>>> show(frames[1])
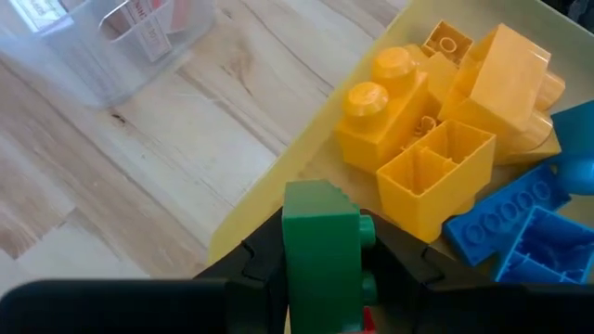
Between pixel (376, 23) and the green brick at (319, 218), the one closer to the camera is the green brick at (319, 218).
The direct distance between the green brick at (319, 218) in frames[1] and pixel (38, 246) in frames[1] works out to 0.20 m.
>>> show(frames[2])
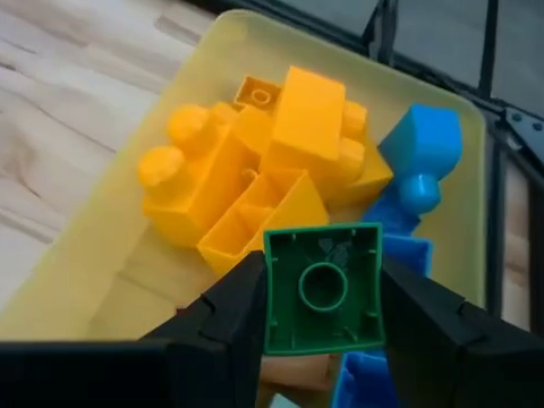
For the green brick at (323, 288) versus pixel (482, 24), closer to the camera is the green brick at (323, 288).
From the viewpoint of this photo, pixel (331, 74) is 0.25 m away.
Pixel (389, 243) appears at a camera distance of 0.19 m.
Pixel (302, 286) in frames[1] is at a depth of 0.07 m.
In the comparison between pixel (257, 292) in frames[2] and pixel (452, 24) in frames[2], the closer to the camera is pixel (257, 292) in frames[2].
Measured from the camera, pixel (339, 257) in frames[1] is 0.07 m away.
